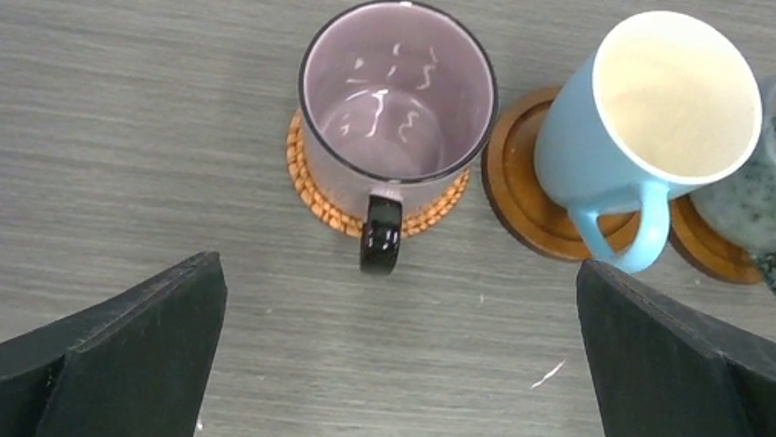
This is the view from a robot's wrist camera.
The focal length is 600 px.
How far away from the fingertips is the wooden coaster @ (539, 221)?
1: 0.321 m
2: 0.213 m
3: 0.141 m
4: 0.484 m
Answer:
2: 0.213 m
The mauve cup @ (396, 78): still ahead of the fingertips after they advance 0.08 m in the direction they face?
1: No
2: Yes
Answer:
2: Yes
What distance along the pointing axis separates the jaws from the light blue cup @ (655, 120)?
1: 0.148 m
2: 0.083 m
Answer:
1: 0.148 m
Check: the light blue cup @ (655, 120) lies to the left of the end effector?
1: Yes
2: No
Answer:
2: No
